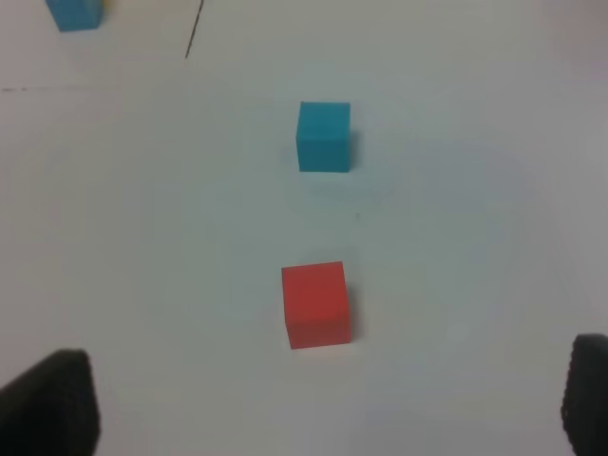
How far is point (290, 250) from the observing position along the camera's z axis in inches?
17.04

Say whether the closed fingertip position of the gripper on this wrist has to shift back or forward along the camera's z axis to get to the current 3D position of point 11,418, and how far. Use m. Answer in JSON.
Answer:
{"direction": "back", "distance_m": 0.030}

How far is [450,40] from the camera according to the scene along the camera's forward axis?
1.918 ft

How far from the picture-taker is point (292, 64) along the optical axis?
569mm

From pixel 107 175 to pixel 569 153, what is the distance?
38.4 centimetres

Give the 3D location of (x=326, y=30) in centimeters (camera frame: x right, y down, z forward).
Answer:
(2.1, -20.5, 60.1)

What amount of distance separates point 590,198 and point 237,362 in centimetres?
29.8

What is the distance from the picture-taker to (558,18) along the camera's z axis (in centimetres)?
60.1

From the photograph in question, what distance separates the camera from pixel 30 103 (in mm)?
543

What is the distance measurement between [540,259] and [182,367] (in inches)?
10.29

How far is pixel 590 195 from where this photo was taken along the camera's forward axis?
456 mm

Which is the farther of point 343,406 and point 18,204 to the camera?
point 18,204

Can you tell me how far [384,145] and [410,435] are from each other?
245mm

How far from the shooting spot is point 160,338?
15.40 inches

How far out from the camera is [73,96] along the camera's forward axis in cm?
54.7

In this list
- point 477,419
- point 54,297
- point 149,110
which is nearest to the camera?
point 477,419

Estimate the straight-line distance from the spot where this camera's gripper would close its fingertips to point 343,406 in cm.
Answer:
25.3

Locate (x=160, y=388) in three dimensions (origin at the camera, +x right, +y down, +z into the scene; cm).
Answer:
(-9.3, 10.1, 37.0)

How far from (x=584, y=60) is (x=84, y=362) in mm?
572

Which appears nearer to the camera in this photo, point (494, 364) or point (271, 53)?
point (494, 364)

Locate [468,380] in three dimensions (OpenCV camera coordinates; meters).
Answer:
(0.102, 0.096, 0.367)

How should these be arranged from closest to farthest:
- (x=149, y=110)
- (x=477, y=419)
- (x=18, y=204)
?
(x=477, y=419)
(x=18, y=204)
(x=149, y=110)

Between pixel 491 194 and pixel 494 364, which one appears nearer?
pixel 494 364

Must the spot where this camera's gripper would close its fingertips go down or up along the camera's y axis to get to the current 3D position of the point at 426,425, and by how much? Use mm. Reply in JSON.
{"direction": "down", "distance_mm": 88}

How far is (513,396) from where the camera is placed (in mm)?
360

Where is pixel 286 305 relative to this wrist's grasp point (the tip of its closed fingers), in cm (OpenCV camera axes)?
(-1.5, 1.7, 23.7)

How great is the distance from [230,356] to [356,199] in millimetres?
162
